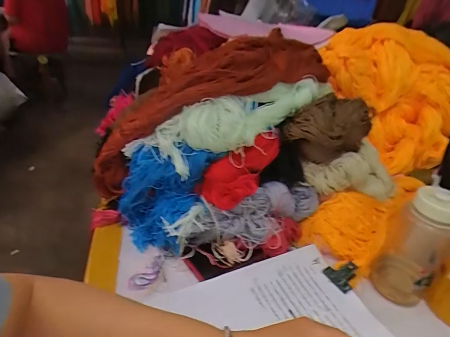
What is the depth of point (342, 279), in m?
0.492
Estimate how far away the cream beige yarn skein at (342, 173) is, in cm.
59.5
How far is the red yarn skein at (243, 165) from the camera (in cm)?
53.3
